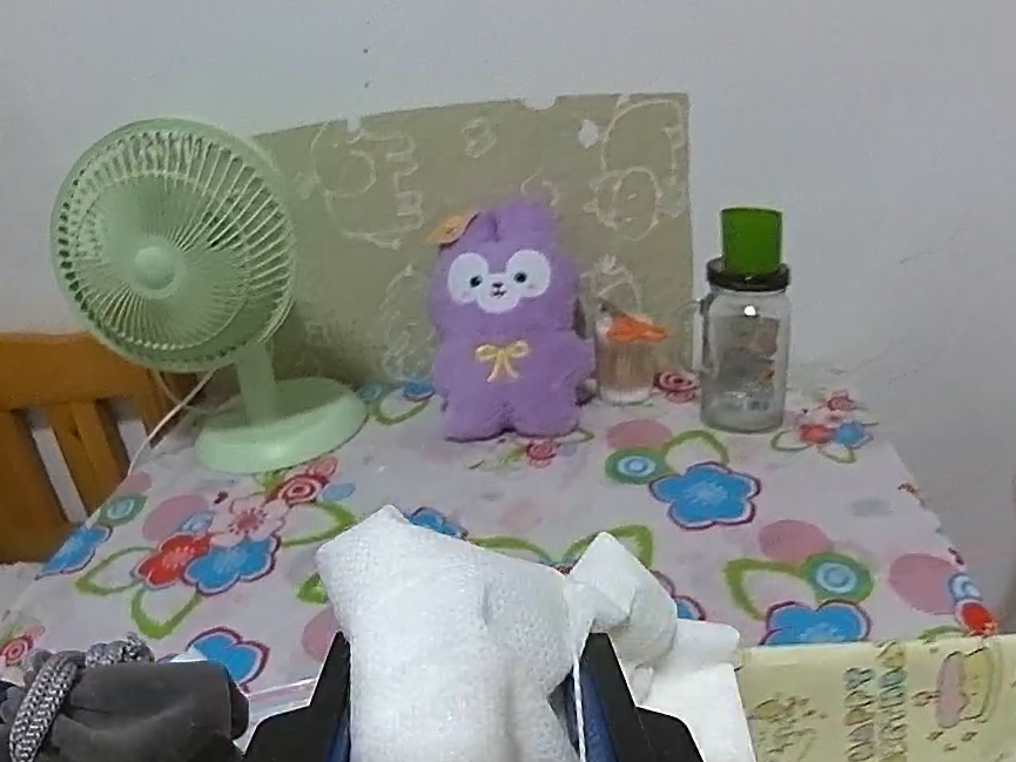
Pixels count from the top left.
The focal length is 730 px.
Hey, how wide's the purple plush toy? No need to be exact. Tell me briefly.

About 12 centimeters across.

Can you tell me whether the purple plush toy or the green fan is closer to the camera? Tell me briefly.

The green fan, it seems.

